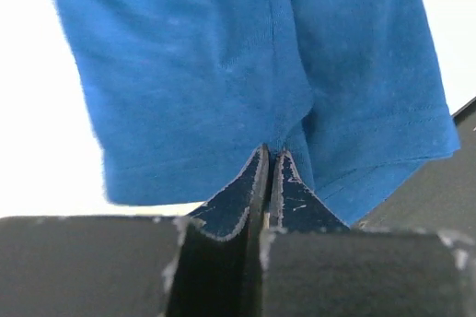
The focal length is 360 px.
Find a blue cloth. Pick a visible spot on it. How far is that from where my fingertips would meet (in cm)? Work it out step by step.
Where the fingertips would meet: pixel (275, 157), depth ≈ 14.9 cm
Blue cloth: pixel (234, 22), depth ≈ 18.0 cm
Forward = object depth − fingertip depth = 18.0 − 14.9 = 3.1 cm
Right of the fingertips ≈ -2.2 cm
Down from the fingertips ≈ -6.4 cm
Distance = √(forward² + right² + down²) = √(3.1² + (-2.2)² + (-6.4)²) = 7.4 cm
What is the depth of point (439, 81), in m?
0.196
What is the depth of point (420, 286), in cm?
3.0
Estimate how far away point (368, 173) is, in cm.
20.2
